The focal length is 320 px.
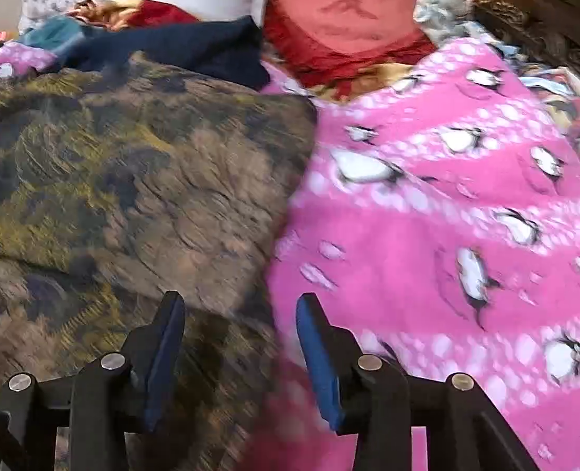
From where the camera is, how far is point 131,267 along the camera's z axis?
0.531ft

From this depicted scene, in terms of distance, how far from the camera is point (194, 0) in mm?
519

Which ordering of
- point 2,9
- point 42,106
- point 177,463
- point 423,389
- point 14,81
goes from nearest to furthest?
point 423,389, point 177,463, point 42,106, point 14,81, point 2,9

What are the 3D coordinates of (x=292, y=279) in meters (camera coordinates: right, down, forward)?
(0.002, 0.025, 0.183)

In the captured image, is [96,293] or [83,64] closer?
[96,293]

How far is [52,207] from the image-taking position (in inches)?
6.60

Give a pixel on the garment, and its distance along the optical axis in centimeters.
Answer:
[88, 181], 17.3 centimeters

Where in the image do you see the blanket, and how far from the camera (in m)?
(455, 223), 0.205 m

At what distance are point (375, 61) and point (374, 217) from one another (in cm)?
47.5

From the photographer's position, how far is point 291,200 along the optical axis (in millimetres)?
188

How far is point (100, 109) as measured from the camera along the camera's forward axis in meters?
0.185

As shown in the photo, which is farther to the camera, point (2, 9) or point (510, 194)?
point (2, 9)

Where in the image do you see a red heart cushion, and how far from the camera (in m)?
(345, 13), 0.537 m

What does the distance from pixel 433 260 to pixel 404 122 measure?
24.0 centimetres

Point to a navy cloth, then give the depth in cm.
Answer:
(204,50), 31.1 cm

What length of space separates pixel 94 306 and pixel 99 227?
0.048m

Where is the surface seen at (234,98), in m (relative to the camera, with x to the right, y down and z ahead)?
(-0.036, -0.095, 0.206)

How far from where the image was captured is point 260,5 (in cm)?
57.8

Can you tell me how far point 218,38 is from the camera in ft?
1.095

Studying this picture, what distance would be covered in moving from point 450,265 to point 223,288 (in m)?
0.148

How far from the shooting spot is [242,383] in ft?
0.455
